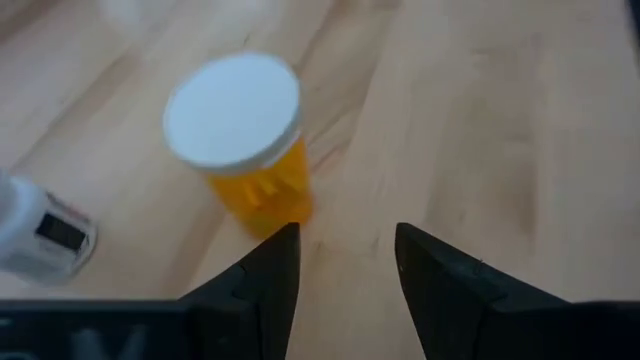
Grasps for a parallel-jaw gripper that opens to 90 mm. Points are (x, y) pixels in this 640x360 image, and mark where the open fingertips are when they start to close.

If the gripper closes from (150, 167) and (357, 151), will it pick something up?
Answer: Yes

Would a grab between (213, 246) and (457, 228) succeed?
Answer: No

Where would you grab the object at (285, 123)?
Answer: [[165, 190], [330, 129]]

